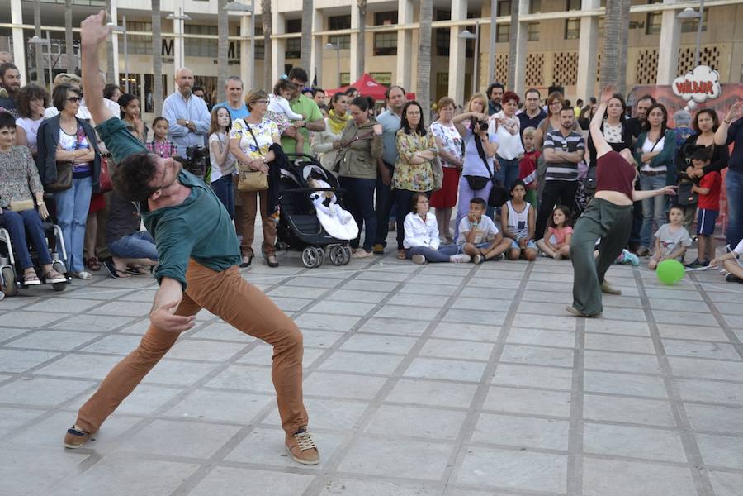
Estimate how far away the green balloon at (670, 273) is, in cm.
896.1
